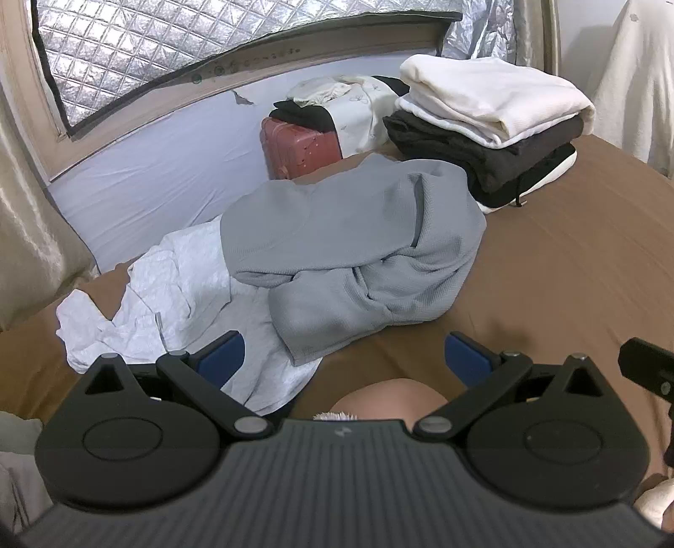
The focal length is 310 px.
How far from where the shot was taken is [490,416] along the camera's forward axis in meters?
0.06

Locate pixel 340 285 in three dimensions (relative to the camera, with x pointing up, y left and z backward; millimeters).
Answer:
(-16, 0, -386)

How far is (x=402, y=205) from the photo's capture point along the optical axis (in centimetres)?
43.5

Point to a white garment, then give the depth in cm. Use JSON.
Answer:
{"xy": [169, 295], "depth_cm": 42.3}

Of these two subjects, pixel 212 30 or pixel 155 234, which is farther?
pixel 155 234

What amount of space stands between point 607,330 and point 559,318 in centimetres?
7.3

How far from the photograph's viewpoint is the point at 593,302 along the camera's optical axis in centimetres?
30.4

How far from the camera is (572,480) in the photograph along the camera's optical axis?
0.04 meters

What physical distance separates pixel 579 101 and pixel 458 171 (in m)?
0.29

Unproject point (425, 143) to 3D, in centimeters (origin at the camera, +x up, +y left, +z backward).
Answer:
(24.4, -16.0, -54.7)

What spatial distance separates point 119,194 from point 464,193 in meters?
0.91

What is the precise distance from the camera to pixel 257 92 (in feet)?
2.63

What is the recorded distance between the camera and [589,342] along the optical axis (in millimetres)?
271

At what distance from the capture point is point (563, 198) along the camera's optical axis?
44.9 cm

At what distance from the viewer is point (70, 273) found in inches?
28.53

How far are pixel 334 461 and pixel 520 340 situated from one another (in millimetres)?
312

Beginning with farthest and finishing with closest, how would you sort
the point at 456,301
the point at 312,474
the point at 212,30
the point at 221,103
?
the point at 221,103 > the point at 212,30 > the point at 456,301 > the point at 312,474

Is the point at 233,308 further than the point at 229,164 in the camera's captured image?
No
